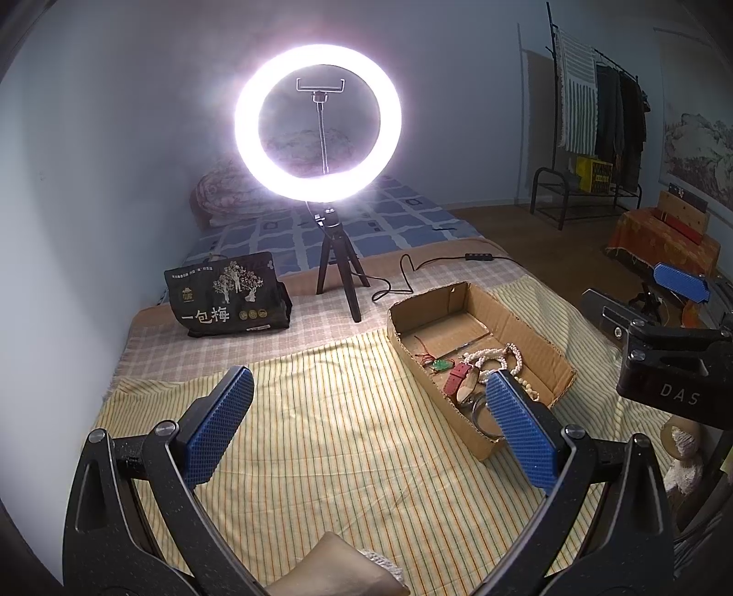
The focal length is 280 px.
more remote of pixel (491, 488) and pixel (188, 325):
pixel (188, 325)
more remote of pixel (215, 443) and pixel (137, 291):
pixel (137, 291)
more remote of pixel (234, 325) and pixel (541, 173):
pixel (541, 173)
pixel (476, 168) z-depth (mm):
1843
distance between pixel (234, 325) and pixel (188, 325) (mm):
107
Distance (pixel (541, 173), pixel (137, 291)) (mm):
2501
